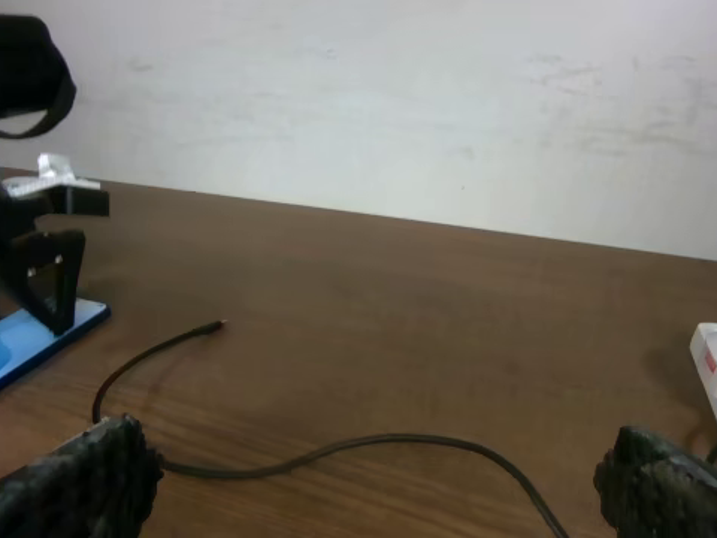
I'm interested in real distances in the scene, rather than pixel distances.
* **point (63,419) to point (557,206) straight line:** 53.6 cm
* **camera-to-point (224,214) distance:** 66.8 cm
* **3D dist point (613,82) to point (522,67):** 9.7 cm
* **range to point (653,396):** 35.1 cm
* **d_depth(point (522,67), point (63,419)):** 18.4 cm
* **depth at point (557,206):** 57.9 cm
